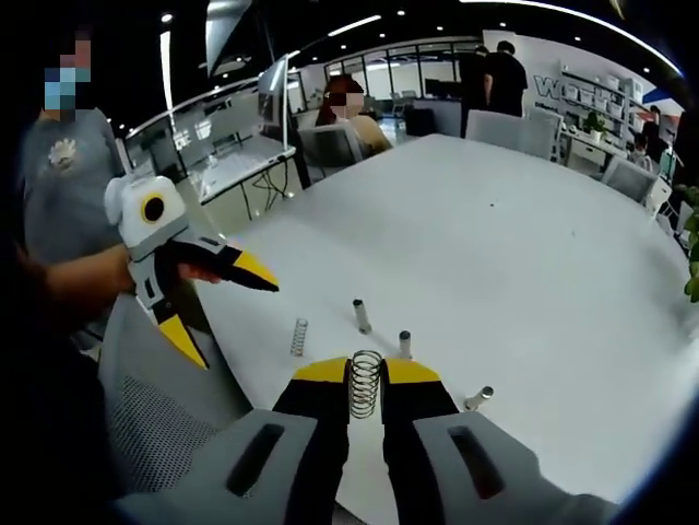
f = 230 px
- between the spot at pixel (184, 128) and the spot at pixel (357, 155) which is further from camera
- That's the spot at pixel (184, 128).
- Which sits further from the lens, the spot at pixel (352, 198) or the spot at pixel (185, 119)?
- The spot at pixel (185, 119) lies farther out.
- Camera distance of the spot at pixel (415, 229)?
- 0.443 meters, roughly.
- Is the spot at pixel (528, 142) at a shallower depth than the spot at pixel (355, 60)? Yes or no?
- yes
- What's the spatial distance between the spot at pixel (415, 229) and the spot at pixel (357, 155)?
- About 0.907 meters.
